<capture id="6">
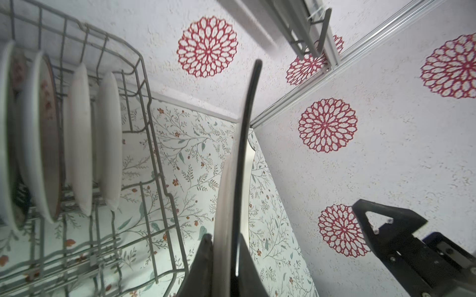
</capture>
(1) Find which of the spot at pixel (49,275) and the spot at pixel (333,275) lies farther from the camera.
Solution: spot at pixel (333,275)
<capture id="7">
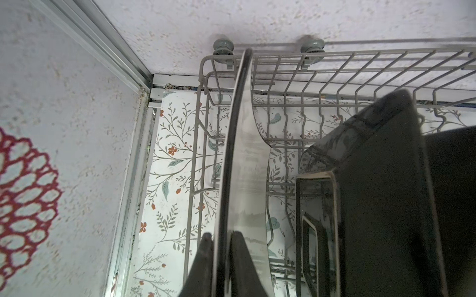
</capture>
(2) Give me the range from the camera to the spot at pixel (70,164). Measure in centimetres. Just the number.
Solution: 24.0
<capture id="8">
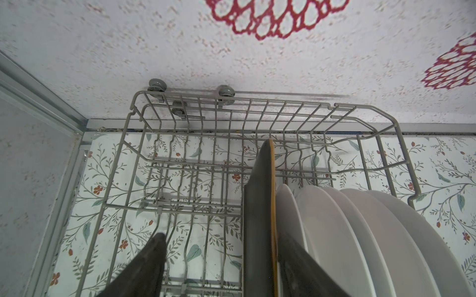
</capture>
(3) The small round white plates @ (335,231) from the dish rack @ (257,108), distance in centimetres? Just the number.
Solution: 23.2
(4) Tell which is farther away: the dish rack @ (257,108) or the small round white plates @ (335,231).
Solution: dish rack
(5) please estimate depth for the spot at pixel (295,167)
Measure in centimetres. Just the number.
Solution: 33.3
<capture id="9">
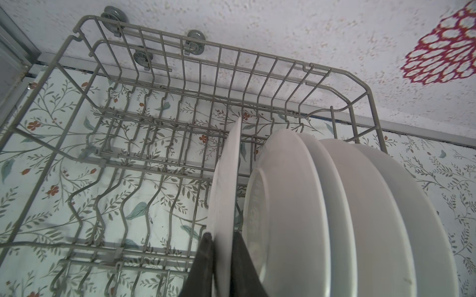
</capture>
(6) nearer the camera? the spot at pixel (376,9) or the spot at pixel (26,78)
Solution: spot at pixel (376,9)
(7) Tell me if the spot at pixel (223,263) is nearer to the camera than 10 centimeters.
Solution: Yep
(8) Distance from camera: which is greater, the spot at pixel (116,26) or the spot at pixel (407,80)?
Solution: spot at pixel (407,80)
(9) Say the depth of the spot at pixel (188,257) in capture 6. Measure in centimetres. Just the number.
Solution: 34.1
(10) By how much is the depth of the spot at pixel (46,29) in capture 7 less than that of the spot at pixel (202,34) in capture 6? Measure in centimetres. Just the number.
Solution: 21.5
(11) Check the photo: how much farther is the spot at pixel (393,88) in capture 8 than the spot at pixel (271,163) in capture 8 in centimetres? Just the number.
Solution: 20.5
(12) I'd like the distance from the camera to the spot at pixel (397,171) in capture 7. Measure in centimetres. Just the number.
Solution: 7.2
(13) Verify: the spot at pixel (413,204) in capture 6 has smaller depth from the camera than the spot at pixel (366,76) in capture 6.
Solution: Yep
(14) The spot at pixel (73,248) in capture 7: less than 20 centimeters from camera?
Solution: Nope
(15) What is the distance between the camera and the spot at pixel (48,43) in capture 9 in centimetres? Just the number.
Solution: 31.1
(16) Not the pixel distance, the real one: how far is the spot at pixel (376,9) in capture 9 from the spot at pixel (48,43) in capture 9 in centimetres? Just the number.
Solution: 54.1
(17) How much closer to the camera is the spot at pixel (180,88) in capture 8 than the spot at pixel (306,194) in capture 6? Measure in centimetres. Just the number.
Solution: 41.1
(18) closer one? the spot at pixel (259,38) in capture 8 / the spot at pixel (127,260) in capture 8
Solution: spot at pixel (259,38) in capture 8
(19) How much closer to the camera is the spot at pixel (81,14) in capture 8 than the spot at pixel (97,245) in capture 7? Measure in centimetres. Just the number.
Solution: 10.8
